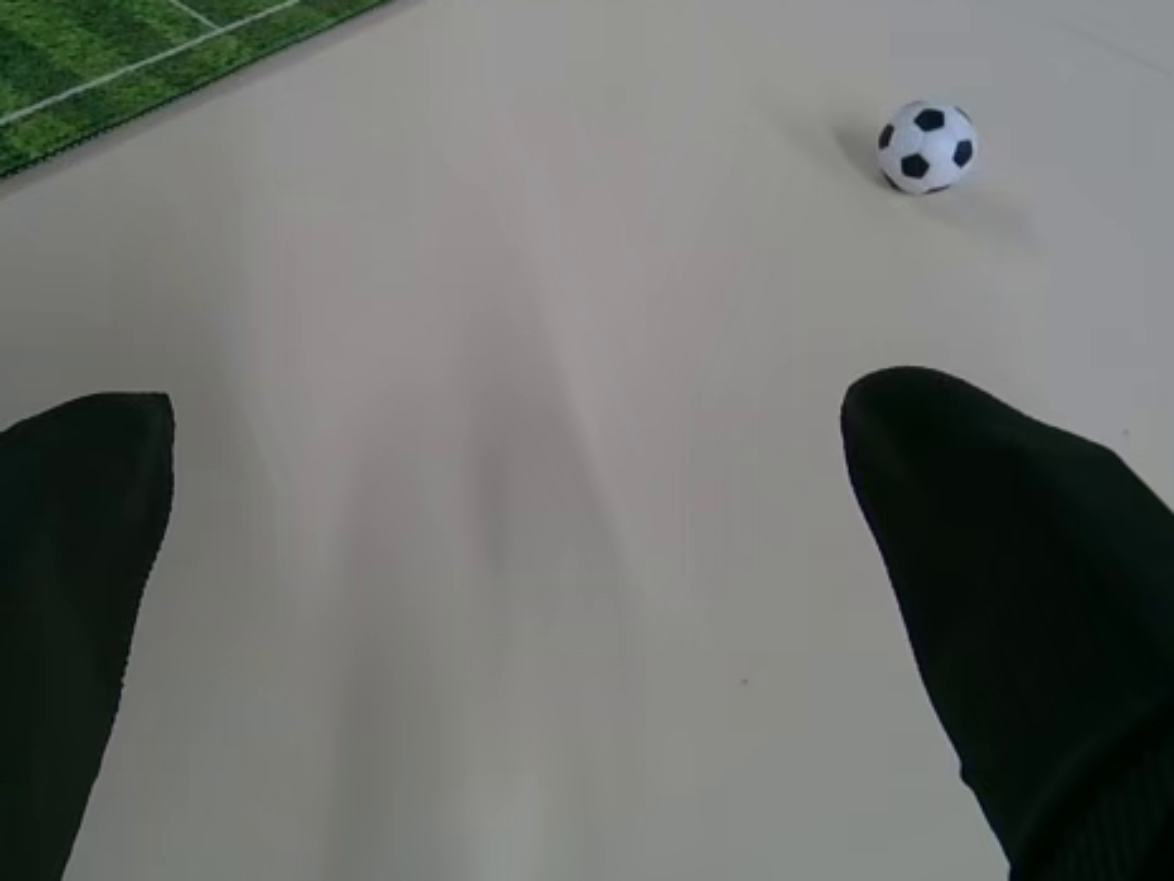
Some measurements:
Operator: I'm about to grab the soccer ball. How wide is it?
Robot: roughly 2.5 cm
